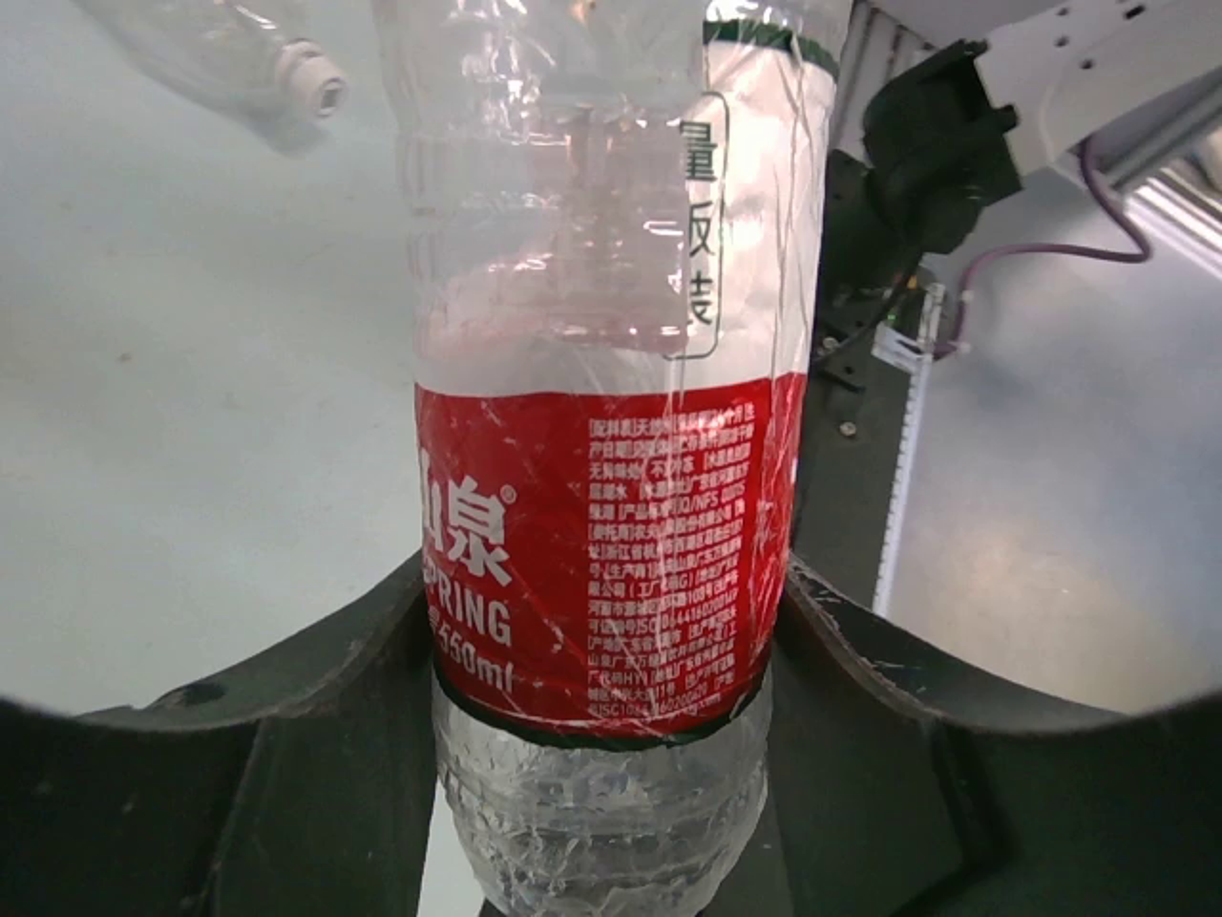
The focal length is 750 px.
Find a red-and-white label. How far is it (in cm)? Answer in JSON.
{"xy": [608, 530], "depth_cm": 8.4}
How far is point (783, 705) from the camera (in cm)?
11.0
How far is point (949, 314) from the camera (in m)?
0.545
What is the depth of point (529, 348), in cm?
7.9
